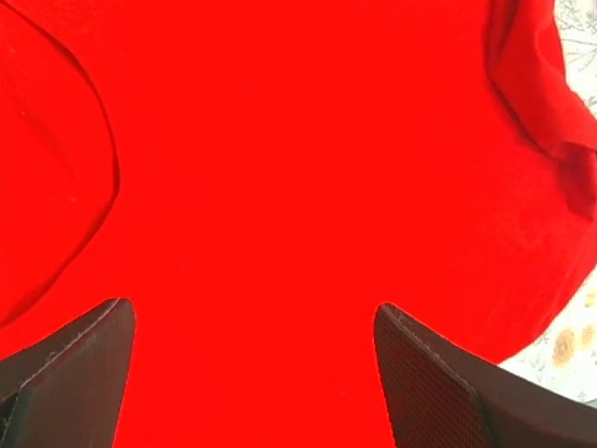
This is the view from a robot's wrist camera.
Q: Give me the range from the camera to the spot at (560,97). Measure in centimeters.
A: The camera is 40.5 centimeters from the spot at (560,97).
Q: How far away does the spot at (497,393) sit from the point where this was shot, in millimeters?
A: That's 88 millimeters.
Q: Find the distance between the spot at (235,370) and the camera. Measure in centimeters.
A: Roughly 30.9 centimeters from the viewpoint.
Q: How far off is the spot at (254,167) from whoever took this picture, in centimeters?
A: 29.9 centimeters or so.
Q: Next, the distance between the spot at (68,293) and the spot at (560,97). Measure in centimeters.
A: About 34.4 centimeters, straight-line.
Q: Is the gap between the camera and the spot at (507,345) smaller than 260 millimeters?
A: No.
